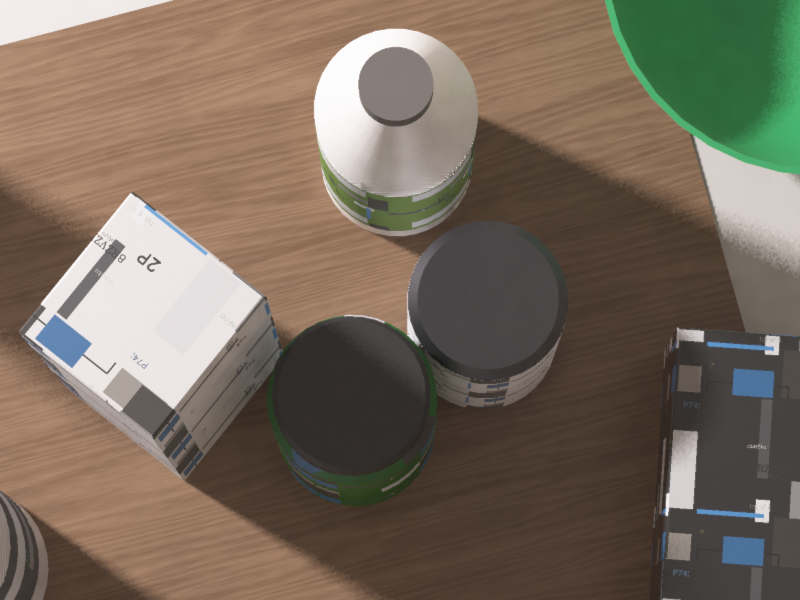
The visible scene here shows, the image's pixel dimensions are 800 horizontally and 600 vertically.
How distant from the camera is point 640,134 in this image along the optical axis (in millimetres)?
1568

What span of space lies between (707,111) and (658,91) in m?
0.034

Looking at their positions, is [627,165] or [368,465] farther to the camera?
[627,165]

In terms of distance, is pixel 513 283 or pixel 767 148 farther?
pixel 767 148

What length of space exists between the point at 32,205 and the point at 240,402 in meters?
0.133

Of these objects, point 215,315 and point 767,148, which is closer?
point 215,315

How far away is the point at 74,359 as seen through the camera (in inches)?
53.46

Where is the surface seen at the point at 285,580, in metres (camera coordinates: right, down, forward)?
(-0.050, 0.123, 1.541)

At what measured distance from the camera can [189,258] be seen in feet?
4.472

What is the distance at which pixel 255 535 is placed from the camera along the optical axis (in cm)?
154.4

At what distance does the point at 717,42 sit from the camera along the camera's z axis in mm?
1568

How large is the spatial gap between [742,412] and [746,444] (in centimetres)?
1.4

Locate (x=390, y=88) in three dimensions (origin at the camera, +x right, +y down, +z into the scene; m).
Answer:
(-0.004, -0.084, 1.391)

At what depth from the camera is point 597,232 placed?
1.562 m

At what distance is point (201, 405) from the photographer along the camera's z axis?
1417mm

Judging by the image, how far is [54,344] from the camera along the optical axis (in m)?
1.359

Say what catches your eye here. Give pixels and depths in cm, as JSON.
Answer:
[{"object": "jar", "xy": [353, 409], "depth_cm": 141.1}, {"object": "bottle", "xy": [396, 131], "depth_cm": 141.1}]

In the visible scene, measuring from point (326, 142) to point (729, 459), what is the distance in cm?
21.6
